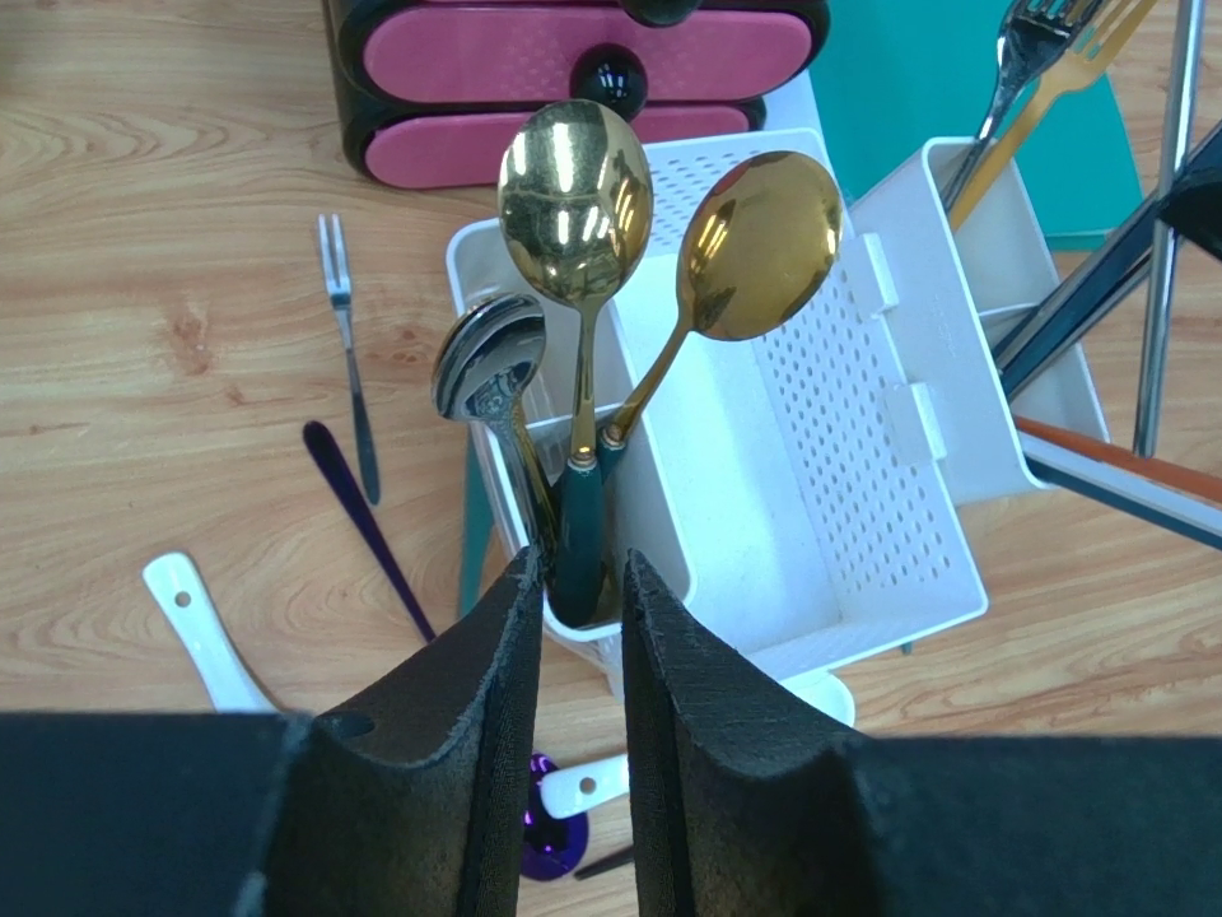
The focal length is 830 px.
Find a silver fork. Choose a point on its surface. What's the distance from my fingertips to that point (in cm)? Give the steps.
Where the fingertips would meet: at (581, 572), depth ≈ 14.9 cm
Silver fork: at (334, 250), depth ≈ 37.4 cm
Ahead = object depth - fingertip depth = 37.4 - 14.9 = 22.5 cm
Right of the fingertips ≈ -11.4 cm
Down from the fingertips ≈ -11.7 cm
Distance = sqrt(ahead^2 + right^2 + down^2) = sqrt(22.5^2 + (-11.4)^2 + (-11.7)^2) = 27.8 cm
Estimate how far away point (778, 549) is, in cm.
39.2
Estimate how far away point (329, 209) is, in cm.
38.0
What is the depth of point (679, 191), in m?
0.35
